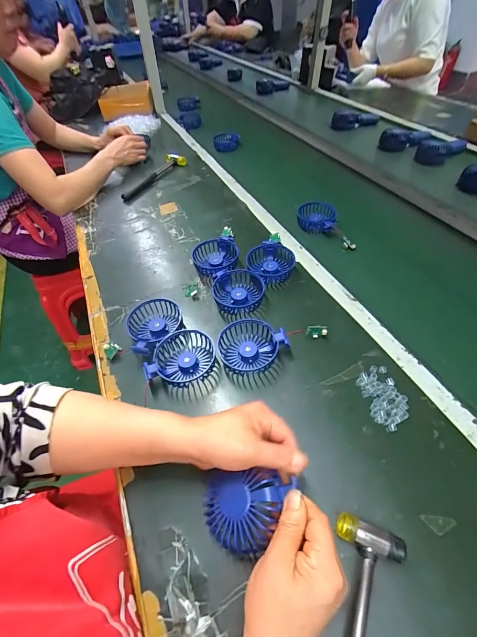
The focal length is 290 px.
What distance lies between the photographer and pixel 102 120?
42.27 inches

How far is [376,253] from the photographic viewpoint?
0.828 m

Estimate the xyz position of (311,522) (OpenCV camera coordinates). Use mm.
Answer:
(66, 186, 267)

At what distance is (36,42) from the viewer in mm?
1466

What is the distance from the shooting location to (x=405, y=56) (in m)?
1.209

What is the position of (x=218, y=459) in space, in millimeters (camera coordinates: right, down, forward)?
(-19, 139, 289)

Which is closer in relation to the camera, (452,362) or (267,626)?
(267,626)

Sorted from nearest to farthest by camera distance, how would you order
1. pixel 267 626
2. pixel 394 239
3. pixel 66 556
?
pixel 267 626 < pixel 66 556 < pixel 394 239

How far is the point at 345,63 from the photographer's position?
52.57 inches

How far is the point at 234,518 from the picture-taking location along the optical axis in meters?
0.287

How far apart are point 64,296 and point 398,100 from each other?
1.616 m

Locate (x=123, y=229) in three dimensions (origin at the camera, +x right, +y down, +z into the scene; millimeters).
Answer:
(-265, -206, 678)

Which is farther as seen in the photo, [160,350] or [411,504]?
[160,350]

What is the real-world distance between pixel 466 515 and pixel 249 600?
23.9cm

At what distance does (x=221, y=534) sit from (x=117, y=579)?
102mm

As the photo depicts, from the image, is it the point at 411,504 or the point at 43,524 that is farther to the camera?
the point at 411,504

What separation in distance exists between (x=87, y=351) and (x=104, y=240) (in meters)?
0.648

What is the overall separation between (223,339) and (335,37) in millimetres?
1598

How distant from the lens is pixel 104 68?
1155 millimetres

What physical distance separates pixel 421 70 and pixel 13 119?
1.515m

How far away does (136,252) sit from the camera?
0.630 meters

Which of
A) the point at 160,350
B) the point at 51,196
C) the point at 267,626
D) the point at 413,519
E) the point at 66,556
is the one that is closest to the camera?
the point at 267,626

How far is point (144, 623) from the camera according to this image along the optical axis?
10.89 inches
